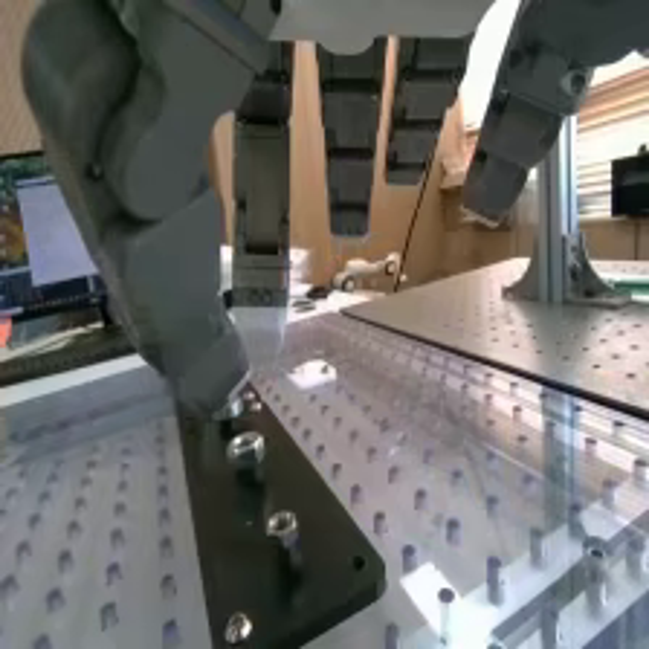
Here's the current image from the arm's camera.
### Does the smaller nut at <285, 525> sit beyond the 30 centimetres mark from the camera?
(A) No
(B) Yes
A

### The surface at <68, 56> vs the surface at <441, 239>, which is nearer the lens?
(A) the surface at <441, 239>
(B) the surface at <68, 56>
B

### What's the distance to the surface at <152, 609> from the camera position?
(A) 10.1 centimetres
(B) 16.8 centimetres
B

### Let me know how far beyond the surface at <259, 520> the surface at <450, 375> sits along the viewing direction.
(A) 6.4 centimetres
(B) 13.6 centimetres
B

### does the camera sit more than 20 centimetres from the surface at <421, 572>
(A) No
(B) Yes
A

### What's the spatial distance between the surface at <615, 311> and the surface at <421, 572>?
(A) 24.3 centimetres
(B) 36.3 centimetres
B

